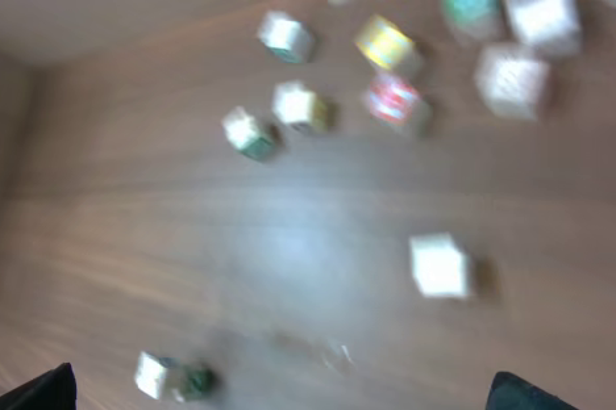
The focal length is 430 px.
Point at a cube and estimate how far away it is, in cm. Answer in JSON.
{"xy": [512, 74], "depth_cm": 29.6}
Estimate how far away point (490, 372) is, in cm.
29.2
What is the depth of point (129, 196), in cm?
59.2
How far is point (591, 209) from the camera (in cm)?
27.9
